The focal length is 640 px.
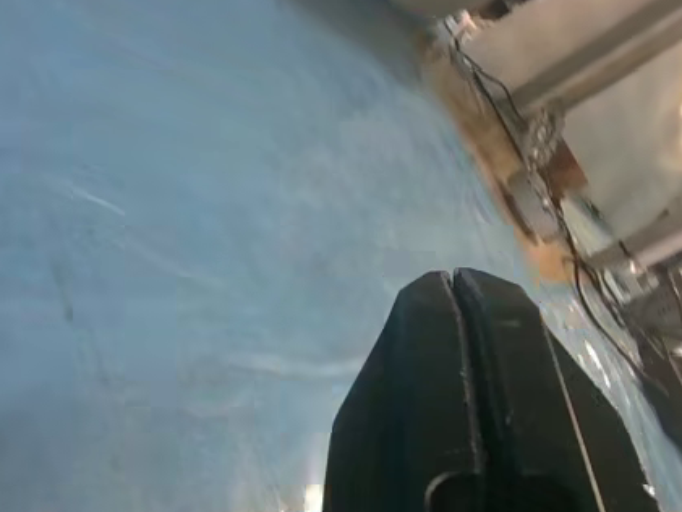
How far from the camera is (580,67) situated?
2.630 feet

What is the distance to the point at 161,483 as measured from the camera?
0.490 ft

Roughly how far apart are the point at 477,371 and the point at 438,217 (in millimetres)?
376

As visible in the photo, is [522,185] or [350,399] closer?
[350,399]

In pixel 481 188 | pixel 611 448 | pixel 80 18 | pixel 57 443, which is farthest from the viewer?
pixel 481 188

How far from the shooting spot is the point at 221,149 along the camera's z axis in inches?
10.02

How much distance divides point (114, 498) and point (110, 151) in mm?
107

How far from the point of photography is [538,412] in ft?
0.212

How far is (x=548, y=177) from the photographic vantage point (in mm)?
784

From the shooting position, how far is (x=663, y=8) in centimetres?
78.1

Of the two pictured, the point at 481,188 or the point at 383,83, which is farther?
the point at 481,188

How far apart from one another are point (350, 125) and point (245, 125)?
122 millimetres

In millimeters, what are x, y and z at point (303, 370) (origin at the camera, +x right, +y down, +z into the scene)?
(-13, 39, 221)

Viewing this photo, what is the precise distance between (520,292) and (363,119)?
0.348 m

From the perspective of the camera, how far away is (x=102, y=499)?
0.136 meters

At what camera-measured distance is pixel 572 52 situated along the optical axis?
82.6cm

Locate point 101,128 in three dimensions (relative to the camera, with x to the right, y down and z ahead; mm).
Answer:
(-74, -40, 202)

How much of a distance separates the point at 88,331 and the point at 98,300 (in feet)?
0.035

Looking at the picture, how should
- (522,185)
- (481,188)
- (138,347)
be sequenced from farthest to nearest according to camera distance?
(522,185) → (481,188) → (138,347)

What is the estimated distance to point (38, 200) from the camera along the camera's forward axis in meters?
0.166

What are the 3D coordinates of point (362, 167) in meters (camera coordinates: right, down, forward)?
(0.013, -0.052, 0.373)

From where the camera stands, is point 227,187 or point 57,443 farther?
point 227,187
